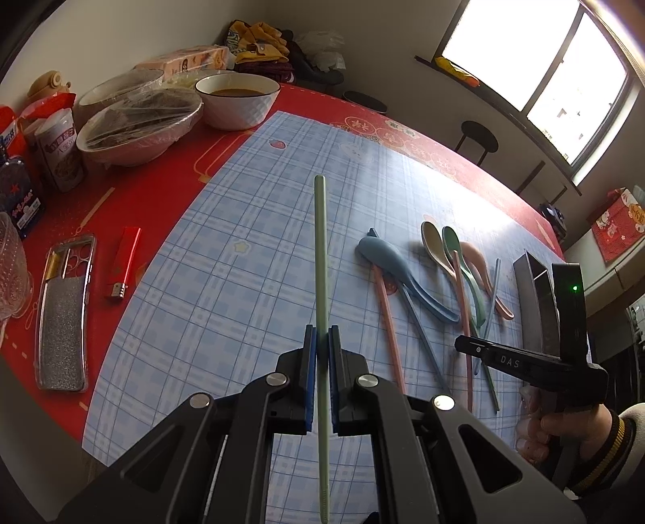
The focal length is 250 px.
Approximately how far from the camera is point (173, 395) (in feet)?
0.502

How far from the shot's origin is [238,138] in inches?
13.46

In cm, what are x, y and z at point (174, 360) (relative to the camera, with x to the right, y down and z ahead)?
(-12.0, 7.6, 16.8)

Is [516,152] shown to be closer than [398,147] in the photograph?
No

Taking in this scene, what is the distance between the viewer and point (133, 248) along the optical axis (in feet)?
0.651

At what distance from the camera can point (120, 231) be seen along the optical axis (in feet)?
0.683

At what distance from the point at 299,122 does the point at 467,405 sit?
1.710ft

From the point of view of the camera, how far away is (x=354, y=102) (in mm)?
945

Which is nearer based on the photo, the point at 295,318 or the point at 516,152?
the point at 295,318

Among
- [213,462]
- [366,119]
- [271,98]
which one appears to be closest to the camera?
[213,462]

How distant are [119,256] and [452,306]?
38.0 centimetres

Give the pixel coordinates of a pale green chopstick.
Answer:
(321, 249)

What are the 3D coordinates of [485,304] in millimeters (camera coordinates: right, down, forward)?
(239, 53, 298)

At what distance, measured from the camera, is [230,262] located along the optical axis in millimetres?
230

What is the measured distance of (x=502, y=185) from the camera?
23.85 inches

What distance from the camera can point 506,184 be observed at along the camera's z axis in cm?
124.7

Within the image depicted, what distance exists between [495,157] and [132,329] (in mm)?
1729

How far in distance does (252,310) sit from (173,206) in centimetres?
15.7
